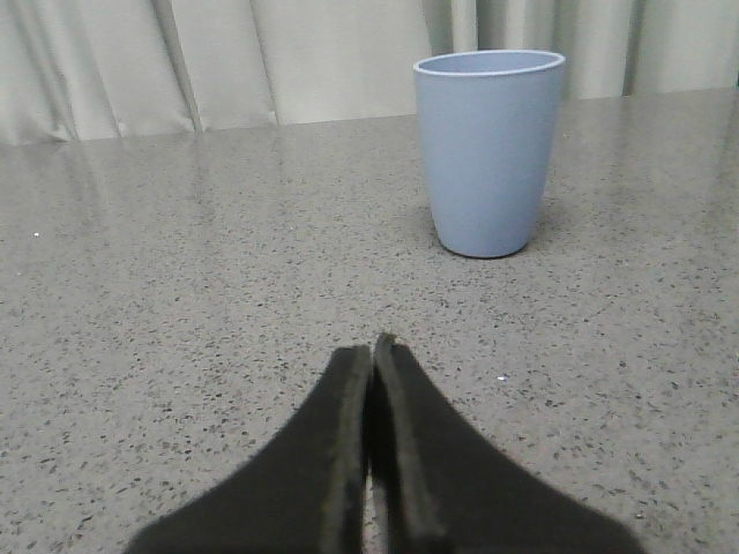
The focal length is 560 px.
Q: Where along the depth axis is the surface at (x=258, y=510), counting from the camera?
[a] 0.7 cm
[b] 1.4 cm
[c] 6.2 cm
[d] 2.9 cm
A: [c] 6.2 cm
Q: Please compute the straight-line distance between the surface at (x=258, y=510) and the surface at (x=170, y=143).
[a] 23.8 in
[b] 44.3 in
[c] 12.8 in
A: [a] 23.8 in
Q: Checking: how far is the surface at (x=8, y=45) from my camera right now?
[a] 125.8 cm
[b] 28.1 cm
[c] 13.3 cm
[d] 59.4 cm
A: [d] 59.4 cm
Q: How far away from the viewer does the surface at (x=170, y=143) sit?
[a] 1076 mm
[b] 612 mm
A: [b] 612 mm
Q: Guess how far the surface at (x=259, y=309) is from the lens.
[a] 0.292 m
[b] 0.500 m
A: [a] 0.292 m
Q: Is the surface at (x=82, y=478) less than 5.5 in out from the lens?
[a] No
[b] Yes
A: [a] No
